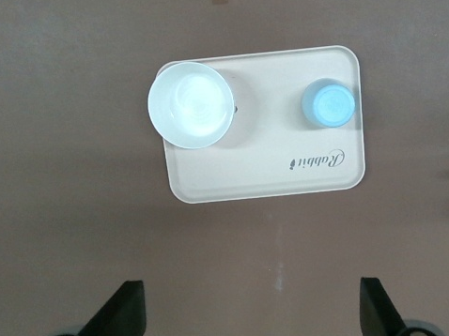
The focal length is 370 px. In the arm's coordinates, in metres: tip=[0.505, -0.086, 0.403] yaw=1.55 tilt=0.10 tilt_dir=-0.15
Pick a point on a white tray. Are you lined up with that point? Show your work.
White tray: at (270, 138)
Where the gripper would land: (273, 139)
Offset right in the image ≈ -0.004 m
Offset up in the image ≈ 0.002 m
Image right, in the arm's axes = (cos(yaw), sin(yaw)) = (cos(1.55), sin(1.55)) = (0.021, 1.000)
Image up, in the arm's axes = (-sin(yaw), cos(yaw)) = (-1.000, 0.021)
Move = offset right * image right + offset up * image up = -0.004 * (0.021, 1.000) + 0.002 * (-1.000, 0.021) = (-0.002, -0.004) m
Goal = tip + move = (0.505, -0.086) + (-0.002, -0.004) = (0.503, -0.090) m
Length of the move = sqrt((-0.002)^2 + (-0.004)^2) = 0.004 m
Lined up (within 0.02 m)? 0.004 < 0.02, so yes
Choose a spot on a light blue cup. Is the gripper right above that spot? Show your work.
Light blue cup: at (327, 101)
Where the gripper would land: (273, 139)
Offset right in the image ≈ 0.073 m
Offset up in the image ≈ 0.062 m
Image right, in the arm's axes = (cos(yaw), sin(yaw)) = (cos(1.55), sin(1.55)) = (0.021, 1.000)
Image up, in the arm's axes = (-sin(yaw), cos(yaw)) = (-1.000, 0.021)
Move = offset right * image right + offset up * image up = 0.073 * (0.021, 1.000) + 0.062 * (-1.000, 0.021) = (-0.060, 0.074) m
Goal = tip + move = (0.505, -0.086) + (-0.060, 0.074) = (0.445, -0.012) m
Length of the move = sqrt((-0.060)^2 + 0.074^2) = 0.095 m
Lined up (within 0.02 m)? 0.095 >= 0.02, so no
